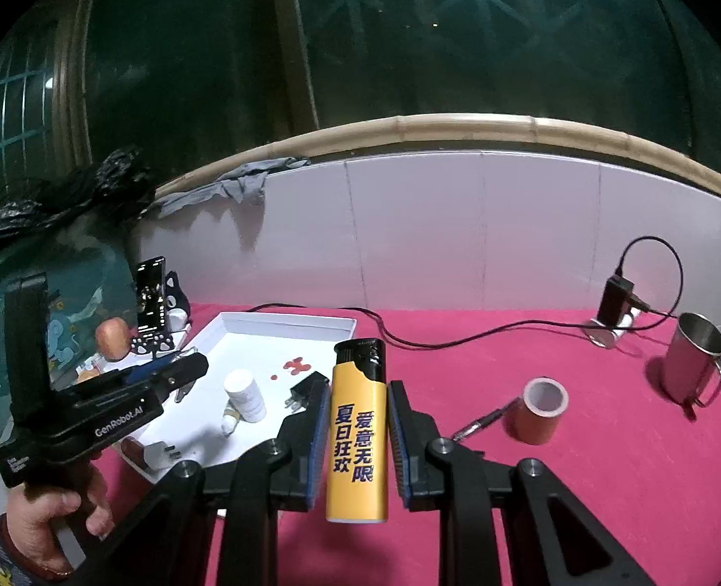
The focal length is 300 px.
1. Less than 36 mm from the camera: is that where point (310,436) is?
nope
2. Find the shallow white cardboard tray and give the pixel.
(288,317)
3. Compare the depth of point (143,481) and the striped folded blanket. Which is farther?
striped folded blanket not visible
